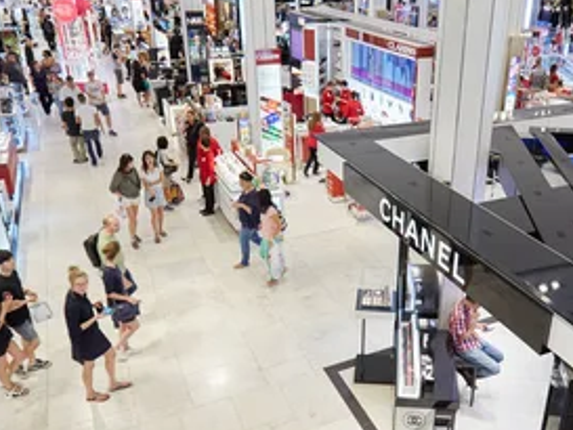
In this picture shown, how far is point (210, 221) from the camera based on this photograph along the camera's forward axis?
32.0 feet

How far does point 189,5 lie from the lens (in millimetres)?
19337

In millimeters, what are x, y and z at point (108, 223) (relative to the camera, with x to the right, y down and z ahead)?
(-1797, 89, 6361)

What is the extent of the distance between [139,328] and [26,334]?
122 cm

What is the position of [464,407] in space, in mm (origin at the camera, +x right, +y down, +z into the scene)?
(1728, 1858, 5424)

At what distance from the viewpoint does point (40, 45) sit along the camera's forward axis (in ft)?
85.1

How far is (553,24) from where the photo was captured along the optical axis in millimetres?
28724

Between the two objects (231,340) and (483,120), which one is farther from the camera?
(231,340)

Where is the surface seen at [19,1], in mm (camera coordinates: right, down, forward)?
(-14015, -11493, 33740)

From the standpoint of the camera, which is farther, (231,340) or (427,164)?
(231,340)

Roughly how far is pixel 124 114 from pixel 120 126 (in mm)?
1302

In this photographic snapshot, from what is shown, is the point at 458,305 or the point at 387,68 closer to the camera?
the point at 458,305

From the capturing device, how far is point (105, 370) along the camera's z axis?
6233 millimetres

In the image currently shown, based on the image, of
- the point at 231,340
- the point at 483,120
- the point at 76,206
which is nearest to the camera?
the point at 483,120

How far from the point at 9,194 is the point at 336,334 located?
18.9 feet

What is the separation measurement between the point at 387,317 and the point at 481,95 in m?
2.24

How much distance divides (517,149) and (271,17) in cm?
813

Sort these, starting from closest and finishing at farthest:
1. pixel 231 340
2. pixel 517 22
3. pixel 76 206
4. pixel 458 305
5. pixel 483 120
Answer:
pixel 483 120, pixel 458 305, pixel 231 340, pixel 76 206, pixel 517 22

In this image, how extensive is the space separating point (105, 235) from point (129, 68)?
507 inches

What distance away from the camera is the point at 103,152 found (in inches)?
510

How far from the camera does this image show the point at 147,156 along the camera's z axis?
8690 millimetres

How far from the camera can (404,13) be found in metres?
26.3

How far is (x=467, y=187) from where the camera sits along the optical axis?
16.3 ft
